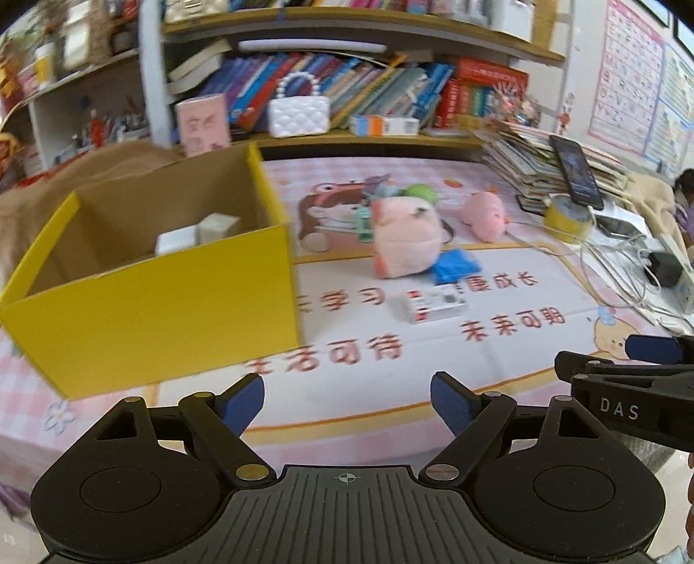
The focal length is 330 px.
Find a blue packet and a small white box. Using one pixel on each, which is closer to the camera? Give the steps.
Blue packet: pixel (456, 264), depth ≈ 32.4 cm
Small white box: pixel (434, 306), depth ≈ 28.9 cm
Compare the depths: 28.9 < 32.4
Closer: small white box
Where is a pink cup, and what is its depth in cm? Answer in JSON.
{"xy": [202, 126], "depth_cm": 44.1}
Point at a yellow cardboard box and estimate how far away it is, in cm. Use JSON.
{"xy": [165, 303], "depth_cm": 18.5}
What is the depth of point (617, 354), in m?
0.26
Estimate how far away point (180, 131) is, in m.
0.44
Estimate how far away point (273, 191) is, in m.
0.22
